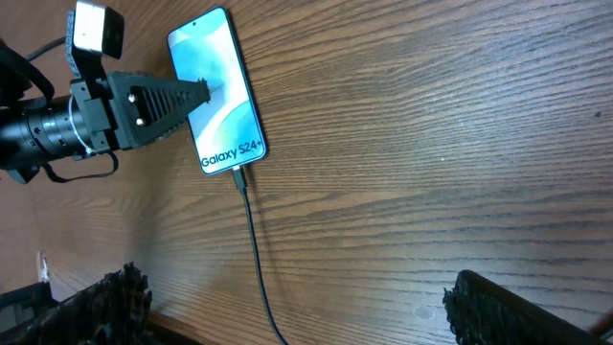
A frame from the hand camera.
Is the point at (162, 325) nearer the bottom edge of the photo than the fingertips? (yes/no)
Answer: Yes.
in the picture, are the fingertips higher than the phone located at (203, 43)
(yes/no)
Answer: No.
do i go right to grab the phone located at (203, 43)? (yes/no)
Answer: No.
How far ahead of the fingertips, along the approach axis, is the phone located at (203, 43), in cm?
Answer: Roughly 26.9 cm.
